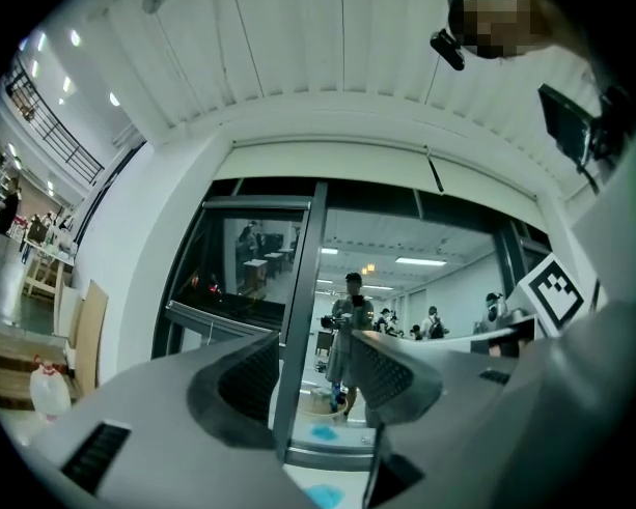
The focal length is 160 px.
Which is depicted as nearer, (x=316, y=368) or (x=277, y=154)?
(x=277, y=154)

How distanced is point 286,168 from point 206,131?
0.956m

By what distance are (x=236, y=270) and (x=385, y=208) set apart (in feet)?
3.652

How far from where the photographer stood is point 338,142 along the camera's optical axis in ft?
3.393

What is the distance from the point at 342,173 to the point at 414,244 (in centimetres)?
269.0

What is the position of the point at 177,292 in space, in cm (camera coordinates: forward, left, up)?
(75.6, 88.2, -24.2)

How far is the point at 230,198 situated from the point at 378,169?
3.268ft

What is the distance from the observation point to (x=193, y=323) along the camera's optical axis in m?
0.660

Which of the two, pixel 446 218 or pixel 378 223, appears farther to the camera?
pixel 378 223

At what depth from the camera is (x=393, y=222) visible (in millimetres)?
2380

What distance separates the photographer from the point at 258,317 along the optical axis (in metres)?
0.708

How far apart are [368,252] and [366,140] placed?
2482 millimetres

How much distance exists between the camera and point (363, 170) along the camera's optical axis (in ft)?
2.969

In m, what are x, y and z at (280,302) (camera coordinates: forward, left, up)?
(0.727, 0.182, -0.234)

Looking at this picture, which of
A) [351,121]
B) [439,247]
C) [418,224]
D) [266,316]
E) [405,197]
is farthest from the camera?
[439,247]

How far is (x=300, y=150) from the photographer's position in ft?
3.327

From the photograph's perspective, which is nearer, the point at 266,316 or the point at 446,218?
the point at 266,316

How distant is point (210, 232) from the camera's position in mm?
936

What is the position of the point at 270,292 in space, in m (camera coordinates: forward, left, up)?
(0.753, 0.242, -0.196)

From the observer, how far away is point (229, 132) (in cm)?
103.1

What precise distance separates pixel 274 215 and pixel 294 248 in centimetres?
26.5

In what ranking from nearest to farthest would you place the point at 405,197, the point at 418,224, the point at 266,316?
the point at 266,316 → the point at 405,197 → the point at 418,224

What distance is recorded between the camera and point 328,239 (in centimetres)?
329.0
